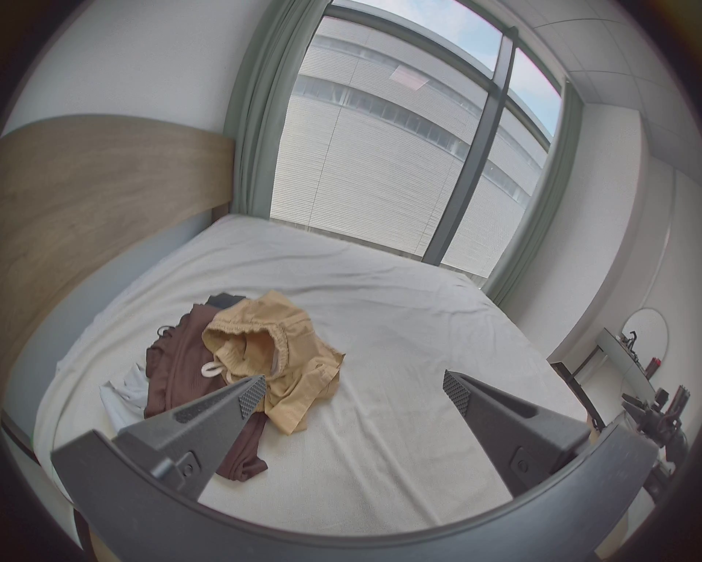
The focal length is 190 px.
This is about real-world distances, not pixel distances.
Between the spot at pixel (443, 201) and the spot at pixel (276, 405), what's the distance?
Looks like 168.2 centimetres.
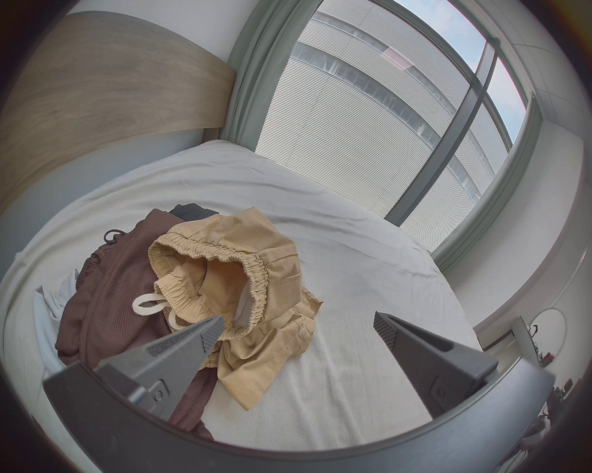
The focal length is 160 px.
Between the spot at pixel (403, 232) and the spot at pixel (408, 264), what's the distance?
Looks like 68.5 centimetres.
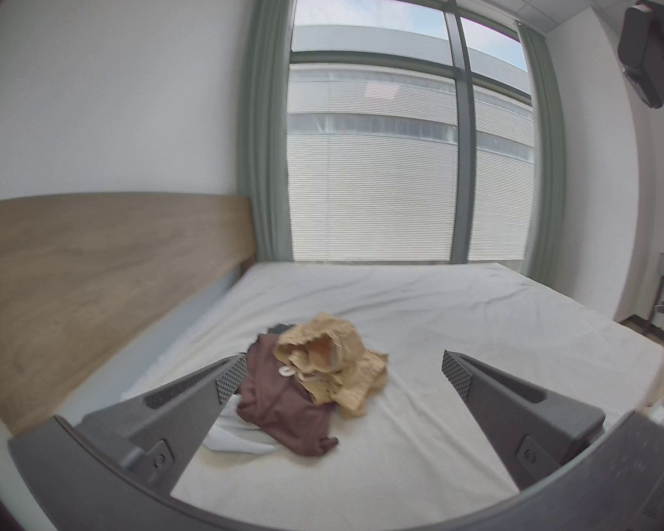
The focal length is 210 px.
Between the spot at pixel (244, 93) and the spot at pixel (497, 134), what's the distance?
Looks like 202.7 centimetres.
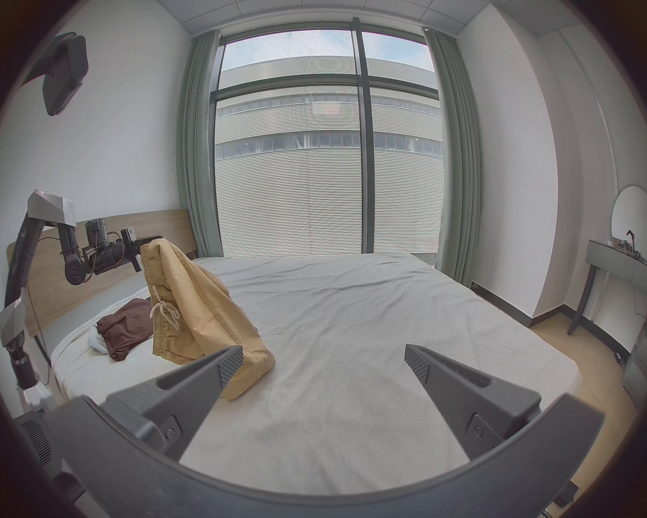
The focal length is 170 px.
Between the spot at pixel (255, 127) and the spot at pixel (287, 407), what's the distance?
Looks like 191.6 centimetres.
